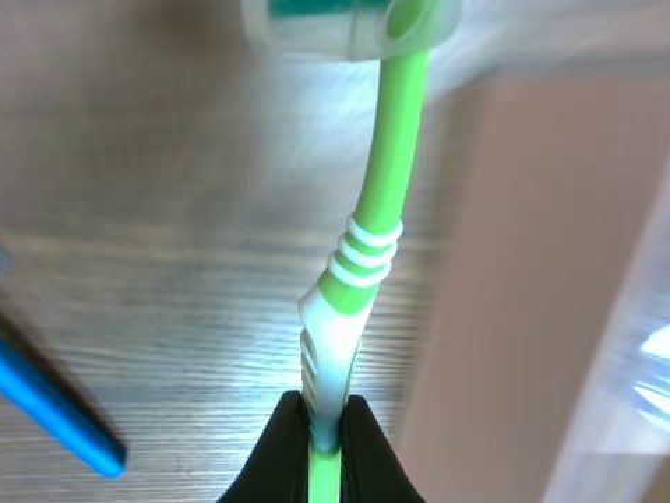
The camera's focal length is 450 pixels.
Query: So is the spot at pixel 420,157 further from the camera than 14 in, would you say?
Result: no
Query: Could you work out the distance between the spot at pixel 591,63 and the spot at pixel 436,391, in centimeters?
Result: 14.8 cm
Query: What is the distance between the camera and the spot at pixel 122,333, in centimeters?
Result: 17.7 cm
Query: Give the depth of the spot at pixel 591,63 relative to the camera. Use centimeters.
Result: 16.2 cm
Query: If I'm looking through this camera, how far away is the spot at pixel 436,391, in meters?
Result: 0.211 m
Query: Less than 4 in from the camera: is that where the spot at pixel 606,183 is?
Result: no
